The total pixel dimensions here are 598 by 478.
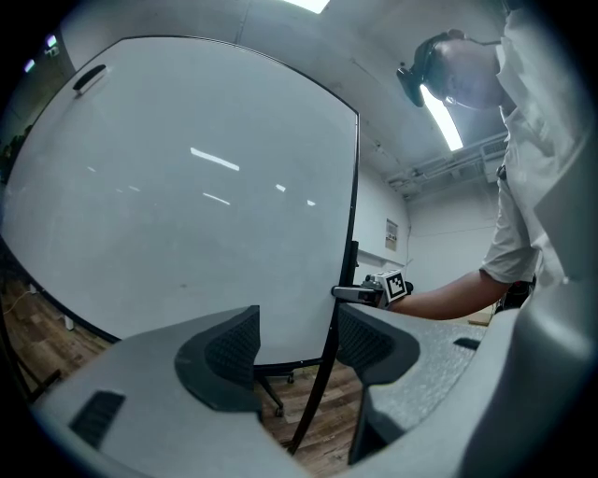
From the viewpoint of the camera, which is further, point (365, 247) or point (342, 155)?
point (365, 247)

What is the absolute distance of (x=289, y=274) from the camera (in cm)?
27.6

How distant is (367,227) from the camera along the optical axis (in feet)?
7.40

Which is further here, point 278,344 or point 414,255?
point 414,255

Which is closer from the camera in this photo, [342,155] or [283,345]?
[283,345]

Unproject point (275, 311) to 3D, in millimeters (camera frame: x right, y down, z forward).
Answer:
(-53, 151, 266)

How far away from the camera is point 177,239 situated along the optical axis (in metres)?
0.15

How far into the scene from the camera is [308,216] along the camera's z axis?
305mm

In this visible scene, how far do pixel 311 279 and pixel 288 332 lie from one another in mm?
131

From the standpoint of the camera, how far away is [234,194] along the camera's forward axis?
18.8 cm

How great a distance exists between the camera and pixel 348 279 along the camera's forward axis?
354 mm

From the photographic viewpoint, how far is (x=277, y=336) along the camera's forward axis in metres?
0.26

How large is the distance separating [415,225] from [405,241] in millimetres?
487

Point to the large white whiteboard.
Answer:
(188, 187)

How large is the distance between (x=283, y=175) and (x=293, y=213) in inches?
2.65

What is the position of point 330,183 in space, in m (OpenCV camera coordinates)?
(0.076, -0.142, 0.350)

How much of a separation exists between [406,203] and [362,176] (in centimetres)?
178.2

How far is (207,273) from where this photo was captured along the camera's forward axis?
16.8 cm
